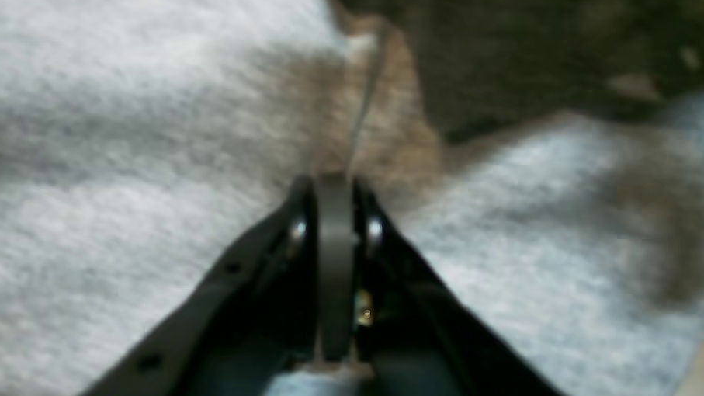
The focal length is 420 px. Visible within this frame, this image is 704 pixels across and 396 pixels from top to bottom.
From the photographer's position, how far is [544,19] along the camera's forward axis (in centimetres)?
13.5

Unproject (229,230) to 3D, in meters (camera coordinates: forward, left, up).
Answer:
(0.117, 0.035, -0.009)

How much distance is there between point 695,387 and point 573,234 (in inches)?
2.41

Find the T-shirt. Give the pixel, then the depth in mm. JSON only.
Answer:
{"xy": [56, 175], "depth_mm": 115}

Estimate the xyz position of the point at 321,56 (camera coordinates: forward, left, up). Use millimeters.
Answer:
(126, 9, 41)

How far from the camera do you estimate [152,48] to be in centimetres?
11.9

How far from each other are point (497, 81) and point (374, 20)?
42mm

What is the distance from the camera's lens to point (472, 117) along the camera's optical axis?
0.133 metres

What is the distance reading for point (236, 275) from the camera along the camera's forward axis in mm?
82

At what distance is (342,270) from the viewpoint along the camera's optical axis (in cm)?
9.7

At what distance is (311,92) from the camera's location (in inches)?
4.97

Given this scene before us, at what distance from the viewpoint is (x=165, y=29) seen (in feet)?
0.396

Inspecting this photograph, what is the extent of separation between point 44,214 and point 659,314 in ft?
0.585

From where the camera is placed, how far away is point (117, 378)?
0.057 meters

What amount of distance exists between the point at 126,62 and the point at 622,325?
16.0cm
